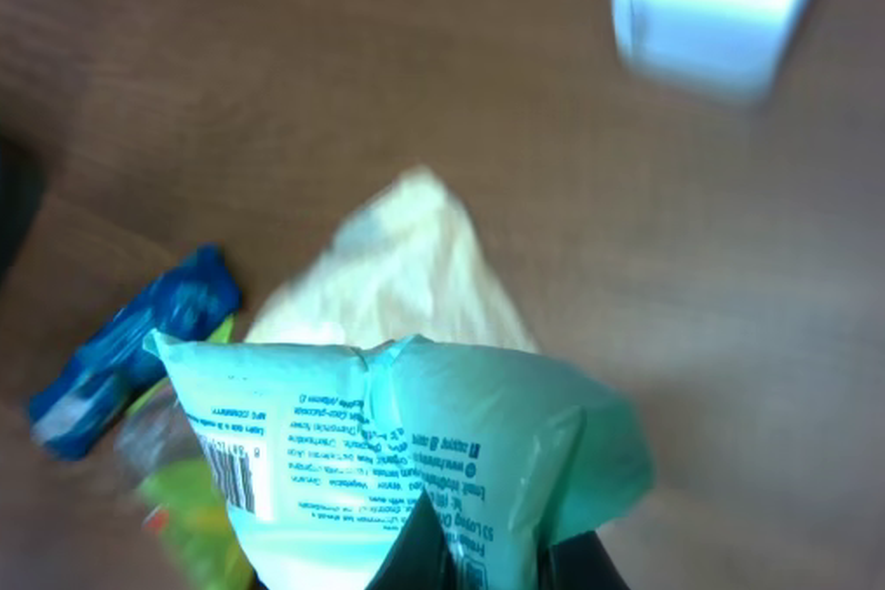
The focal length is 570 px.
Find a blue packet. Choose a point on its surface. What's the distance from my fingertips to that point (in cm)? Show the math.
Where the fingertips would meet: at (496, 505), depth ≈ 9.5 cm
Blue packet: at (183, 303), depth ≈ 36.1 cm
Forward = object depth − fingertip depth = 36.1 − 9.5 = 26.6 cm
Right of the fingertips ≈ -20.1 cm
Down from the fingertips ≈ -3.1 cm
Total distance = √(forward² + right² + down²) = √(26.6² + (-20.1)² + (-3.1)²) = 33.5 cm
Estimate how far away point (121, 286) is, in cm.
42.8
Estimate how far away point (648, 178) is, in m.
0.313
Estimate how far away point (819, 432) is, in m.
0.263
